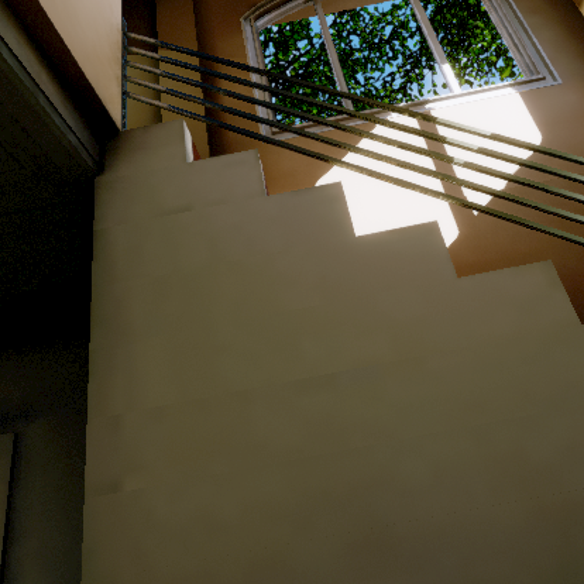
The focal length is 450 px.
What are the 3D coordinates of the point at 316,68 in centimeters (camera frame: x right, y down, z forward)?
(67, -608, 1200)

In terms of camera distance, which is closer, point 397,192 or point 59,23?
point 59,23

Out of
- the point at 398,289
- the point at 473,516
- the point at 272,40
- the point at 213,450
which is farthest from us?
the point at 272,40

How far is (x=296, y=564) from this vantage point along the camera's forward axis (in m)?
1.14

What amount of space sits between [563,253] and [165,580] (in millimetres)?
2387

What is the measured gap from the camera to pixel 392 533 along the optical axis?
114 cm

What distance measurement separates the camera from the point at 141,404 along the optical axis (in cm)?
134

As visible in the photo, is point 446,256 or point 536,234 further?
point 536,234

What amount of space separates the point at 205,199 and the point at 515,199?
107 centimetres

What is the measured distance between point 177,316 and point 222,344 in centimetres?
18

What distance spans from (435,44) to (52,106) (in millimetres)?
2800

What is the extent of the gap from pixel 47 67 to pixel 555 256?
2.49 metres

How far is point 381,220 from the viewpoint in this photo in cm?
263

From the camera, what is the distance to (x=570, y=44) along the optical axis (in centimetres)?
302

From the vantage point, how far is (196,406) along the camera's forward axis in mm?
1316

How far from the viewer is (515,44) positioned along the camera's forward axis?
312 cm

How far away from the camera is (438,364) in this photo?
4.23ft

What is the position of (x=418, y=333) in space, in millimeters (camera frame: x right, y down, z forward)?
(370, 120, 1329)

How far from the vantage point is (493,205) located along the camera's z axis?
2.60 m

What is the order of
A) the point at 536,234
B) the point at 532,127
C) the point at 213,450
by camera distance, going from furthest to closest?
the point at 532,127 > the point at 536,234 > the point at 213,450

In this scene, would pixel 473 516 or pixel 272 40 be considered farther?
pixel 272 40

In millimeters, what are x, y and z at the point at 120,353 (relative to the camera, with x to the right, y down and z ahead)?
(-529, 187, 1405)

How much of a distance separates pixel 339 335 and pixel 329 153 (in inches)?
72.1
